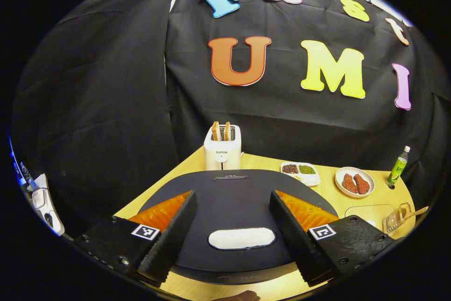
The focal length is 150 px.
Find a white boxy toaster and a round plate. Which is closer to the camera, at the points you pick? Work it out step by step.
White boxy toaster: at (221, 150), depth ≈ 42.4 cm
Round plate: at (350, 170), depth ≈ 50.3 cm
Compare the depths: 42.4 < 50.3
Closer to the camera: white boxy toaster
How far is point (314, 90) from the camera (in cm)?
60.3
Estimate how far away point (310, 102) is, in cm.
62.5
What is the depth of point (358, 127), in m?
0.575
